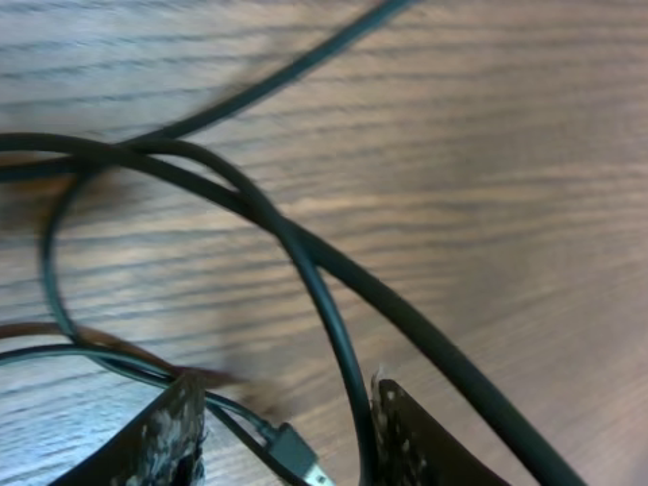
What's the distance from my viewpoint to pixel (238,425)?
7 in
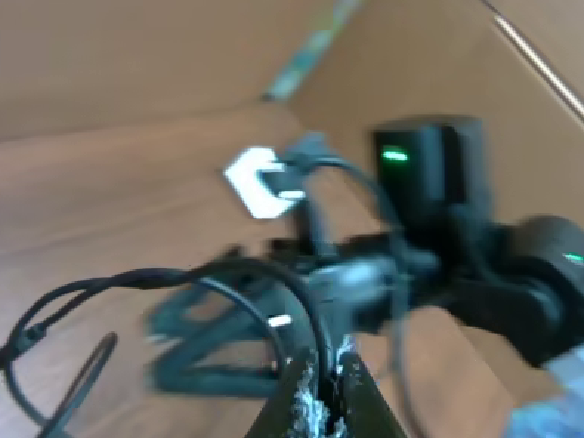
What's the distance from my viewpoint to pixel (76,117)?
28 in
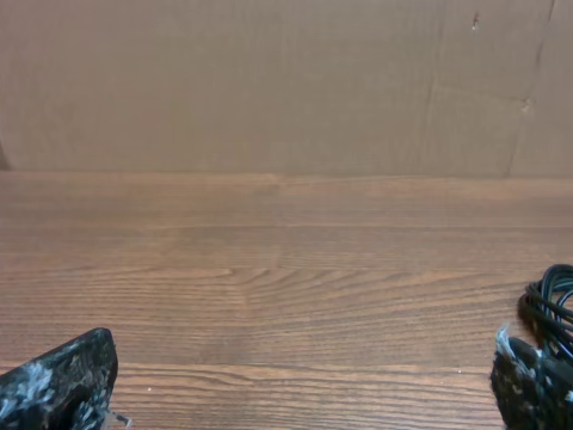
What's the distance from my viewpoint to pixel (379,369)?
12 in
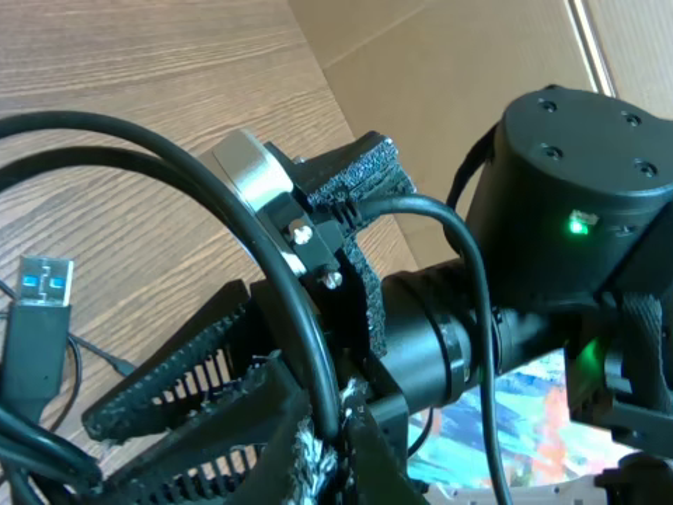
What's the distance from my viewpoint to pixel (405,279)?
8 in
